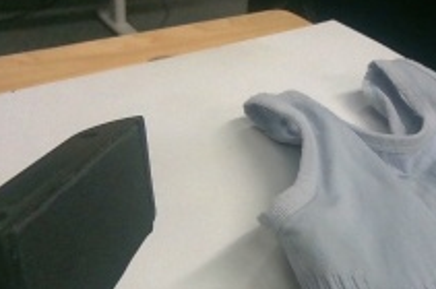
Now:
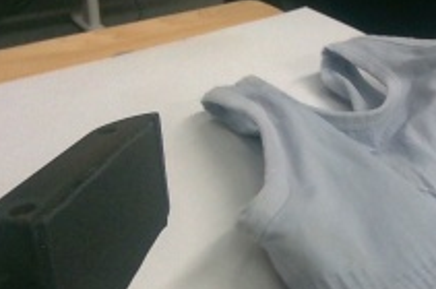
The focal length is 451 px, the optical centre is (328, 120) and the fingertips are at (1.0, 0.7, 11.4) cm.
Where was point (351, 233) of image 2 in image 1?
[362, 243]
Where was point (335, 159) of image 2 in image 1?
[363, 176]
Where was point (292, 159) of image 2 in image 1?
[324, 169]
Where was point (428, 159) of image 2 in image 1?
out of view
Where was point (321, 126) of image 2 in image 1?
[356, 144]
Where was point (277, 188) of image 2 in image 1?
[303, 191]
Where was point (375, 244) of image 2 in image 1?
[382, 258]
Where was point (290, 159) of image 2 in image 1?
[322, 168]
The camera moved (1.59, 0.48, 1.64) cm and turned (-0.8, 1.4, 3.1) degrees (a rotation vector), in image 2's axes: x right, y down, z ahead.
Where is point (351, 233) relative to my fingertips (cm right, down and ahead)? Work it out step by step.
In image 1: (362, 243)
Lens distortion: small
Without the rotation = (362, 243) rotated by (0.8, -1.4, -3.1) degrees = (357, 234)
Shift in x = 357 - 351 = 6 px, too small to triangulate
Estimated depth ~ 23.3 cm
Right of the camera = (x - centre x) * depth / focal length = (351 - 328) * 23.3 / 451 = 1.2 cm
Down from the camera = (y - centre y) * depth / focal length = (233 - 120) * 23.3 / 451 = 5.8 cm
From the fingertips = (right, down, depth) - fingertips = (1.2, 5.8, 23.3) - (1.0, 0.7, 11.4) = (0.2, 5.1, 11.9) cm
Would closing now pinch that exact spot? no
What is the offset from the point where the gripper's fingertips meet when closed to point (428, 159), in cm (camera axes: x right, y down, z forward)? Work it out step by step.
In image 1: out of view, so can't triangulate
Estimated depth ~ 31.5 cm
Right of the camera = (x - centre x) * depth / focal length = (428 - 328) * 31.5 / 451 = 7.0 cm
Down from the camera = (y - centre y) * depth / focal length = (159 - 120) * 31.5 / 451 = 2.7 cm
From the fingertips = (right, down, depth) - fingertips = (7.0, 2.7, 31.5) - (1.0, 0.7, 11.4) = (6.0, 2.0, 20.1) cm
Would closing now pinch that exact spot? no
